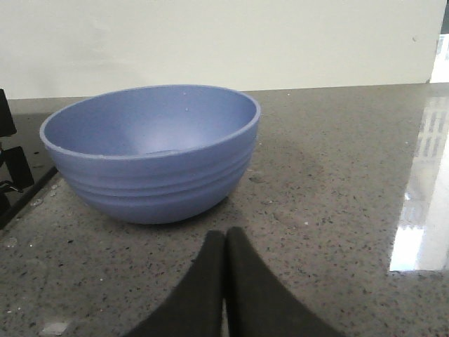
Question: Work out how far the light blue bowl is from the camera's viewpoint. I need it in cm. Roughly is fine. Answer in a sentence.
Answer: It's about 18 centimetres away.

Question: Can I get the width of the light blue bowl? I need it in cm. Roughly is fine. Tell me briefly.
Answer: Maybe 12 centimetres.

